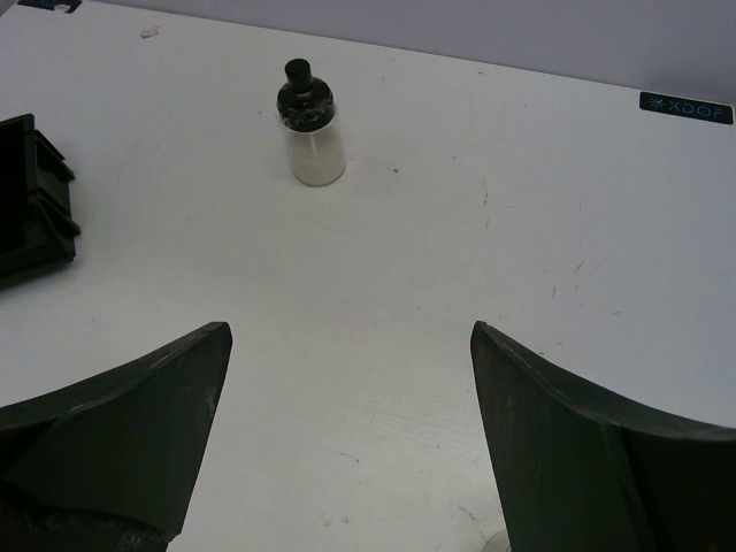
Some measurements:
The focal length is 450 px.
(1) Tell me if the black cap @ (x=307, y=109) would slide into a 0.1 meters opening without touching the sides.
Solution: Yep
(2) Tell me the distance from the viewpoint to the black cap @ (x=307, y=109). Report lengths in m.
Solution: It's 0.45 meters away.
